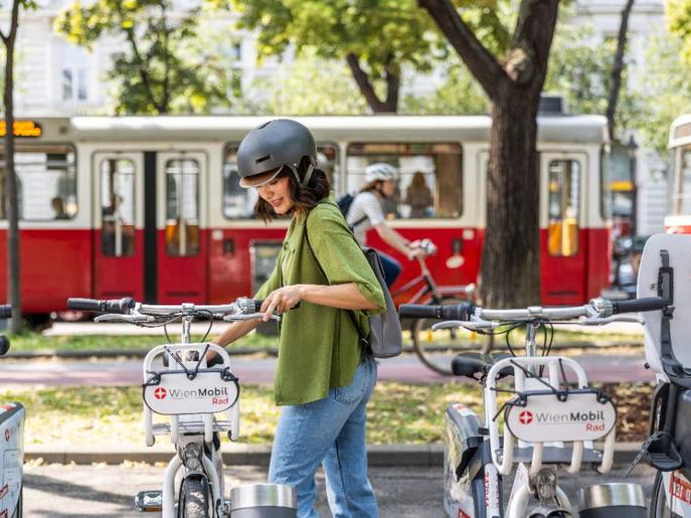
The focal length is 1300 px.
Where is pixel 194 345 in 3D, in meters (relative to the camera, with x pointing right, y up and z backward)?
(-0.51, -0.29, -4.36)

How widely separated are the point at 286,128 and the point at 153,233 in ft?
45.3

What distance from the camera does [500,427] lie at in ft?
25.9

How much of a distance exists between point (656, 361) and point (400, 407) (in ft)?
15.0

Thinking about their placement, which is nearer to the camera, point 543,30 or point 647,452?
point 647,452

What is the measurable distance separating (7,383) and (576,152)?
912 centimetres

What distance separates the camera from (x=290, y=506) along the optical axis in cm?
413

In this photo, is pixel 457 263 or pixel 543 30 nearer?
pixel 543 30

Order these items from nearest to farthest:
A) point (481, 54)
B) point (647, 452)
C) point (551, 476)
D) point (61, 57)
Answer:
point (551, 476)
point (647, 452)
point (481, 54)
point (61, 57)

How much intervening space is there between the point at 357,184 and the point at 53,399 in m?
8.07

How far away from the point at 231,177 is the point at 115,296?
2.30 metres

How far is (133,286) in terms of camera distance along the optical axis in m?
17.8

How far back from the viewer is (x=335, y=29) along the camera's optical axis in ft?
74.1

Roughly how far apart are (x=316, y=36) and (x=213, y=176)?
605 centimetres

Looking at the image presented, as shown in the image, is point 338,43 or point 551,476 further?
point 338,43

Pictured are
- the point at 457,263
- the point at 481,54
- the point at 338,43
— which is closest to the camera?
the point at 481,54

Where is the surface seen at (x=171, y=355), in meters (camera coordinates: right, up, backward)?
(-0.58, -0.32, -4.32)

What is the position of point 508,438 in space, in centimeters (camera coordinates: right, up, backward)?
(48, -53, -385)

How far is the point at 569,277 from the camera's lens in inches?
711

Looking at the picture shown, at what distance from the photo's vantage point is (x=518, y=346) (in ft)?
43.4

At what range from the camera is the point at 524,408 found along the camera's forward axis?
3796mm

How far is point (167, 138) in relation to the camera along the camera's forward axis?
1773cm

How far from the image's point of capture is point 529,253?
14.2 m
